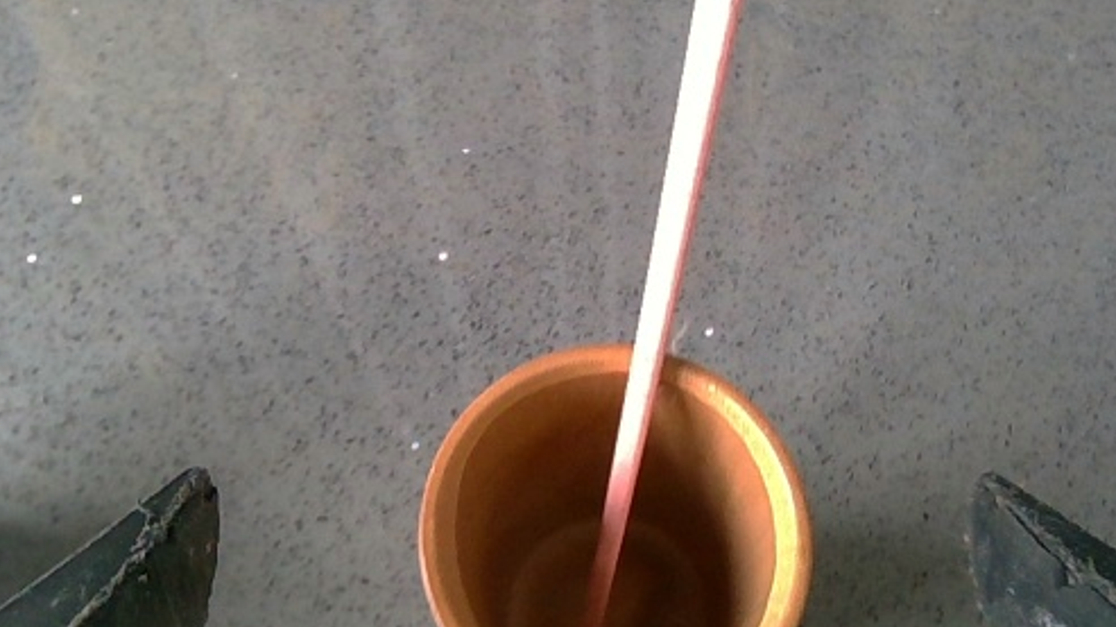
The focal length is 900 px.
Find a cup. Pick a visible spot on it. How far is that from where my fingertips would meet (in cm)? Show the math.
Where the fingertips would meet: at (586, 497), depth ≈ 10.0 cm
Cup: at (524, 467), depth ≈ 23.9 cm
Ahead = object depth - fingertip depth = 23.9 - 10.0 = 13.9 cm
Right of the fingertips ≈ -0.6 cm
Down from the fingertips ≈ 2.3 cm
Straight-line distance = sqrt(ahead^2 + right^2 + down^2) = sqrt(13.9^2 + (-0.6)^2 + 2.3^2) = 14.1 cm
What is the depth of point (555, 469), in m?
0.253
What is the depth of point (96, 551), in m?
0.082
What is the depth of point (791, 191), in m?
0.377
